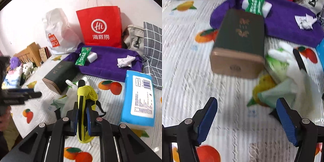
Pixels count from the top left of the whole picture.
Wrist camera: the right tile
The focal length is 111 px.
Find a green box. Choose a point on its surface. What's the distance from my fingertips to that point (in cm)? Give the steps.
Where the fingertips would meet: at (246, 99), depth ≈ 13.1 cm
Green box: at (240, 39), depth ≈ 16.1 cm
Forward = object depth − fingertip depth = 16.1 − 13.1 = 3.0 cm
Right of the fingertips ≈ -0.9 cm
Down from the fingertips ≈ -8.1 cm
Total distance = √(forward² + right² + down²) = √(3.0² + (-0.9)² + (-8.1)²) = 8.7 cm
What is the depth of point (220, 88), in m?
0.183
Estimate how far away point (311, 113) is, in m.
0.194
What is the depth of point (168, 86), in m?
0.162
